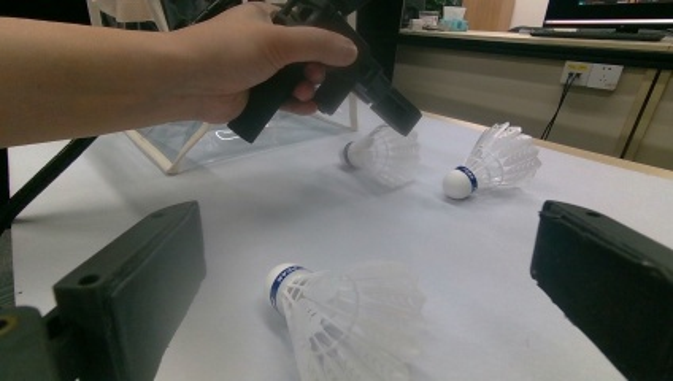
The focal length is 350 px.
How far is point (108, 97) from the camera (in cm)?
19.5
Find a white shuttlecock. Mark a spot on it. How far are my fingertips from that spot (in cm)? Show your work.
Where the fingertips would meet: pixel (362, 216), depth ≈ 11.2 cm
White shuttlecock: pixel (503, 162), depth ≈ 29.2 cm
Forward = object depth - fingertip depth = 29.2 - 11.2 = 18.0 cm
Right of the fingertips ≈ 13.5 cm
Down from the fingertips ≈ -3.2 cm
Distance = √(forward² + right² + down²) = √(18.0² + 13.5² + (-3.2)²) = 22.7 cm
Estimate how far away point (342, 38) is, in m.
0.22
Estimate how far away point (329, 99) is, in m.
0.27
